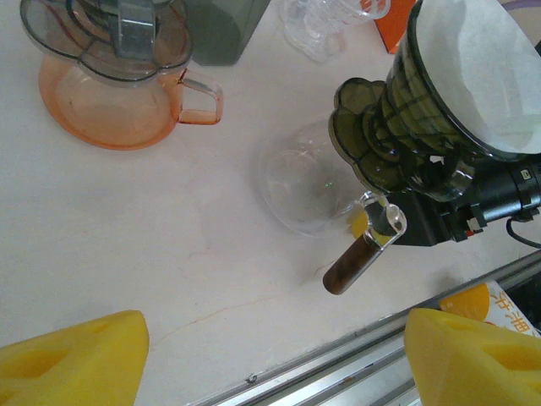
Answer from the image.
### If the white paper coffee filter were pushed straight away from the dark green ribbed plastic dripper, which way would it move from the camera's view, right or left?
Right.

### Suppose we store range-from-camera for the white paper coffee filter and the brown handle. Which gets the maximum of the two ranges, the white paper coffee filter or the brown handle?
The brown handle.

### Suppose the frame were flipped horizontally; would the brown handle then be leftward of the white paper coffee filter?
No.

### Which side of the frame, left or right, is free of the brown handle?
Left.

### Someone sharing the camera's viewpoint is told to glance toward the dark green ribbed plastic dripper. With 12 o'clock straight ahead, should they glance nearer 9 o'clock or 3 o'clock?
3 o'clock.

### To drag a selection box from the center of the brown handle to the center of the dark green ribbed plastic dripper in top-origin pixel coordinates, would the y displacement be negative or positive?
Negative.

